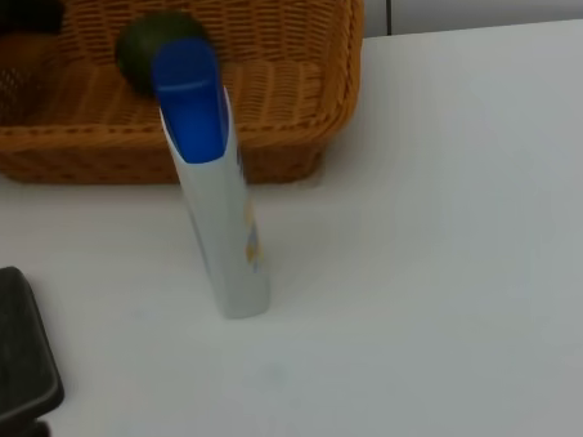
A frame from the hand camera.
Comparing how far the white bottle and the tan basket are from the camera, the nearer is the white bottle.
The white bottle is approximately 1.2 inches in width.
